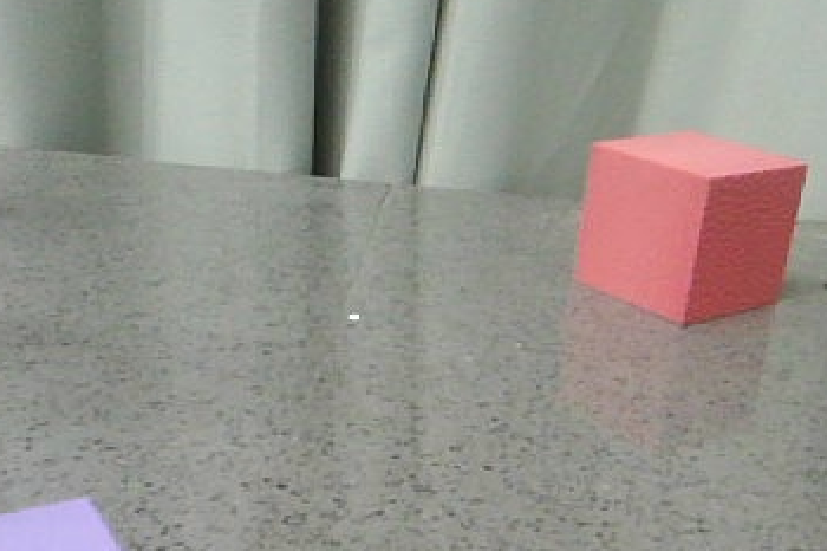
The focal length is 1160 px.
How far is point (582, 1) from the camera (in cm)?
59.8
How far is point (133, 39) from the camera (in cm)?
63.7
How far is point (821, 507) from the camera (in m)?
0.334
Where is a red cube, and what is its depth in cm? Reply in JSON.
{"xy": [686, 228], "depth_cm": 44.7}
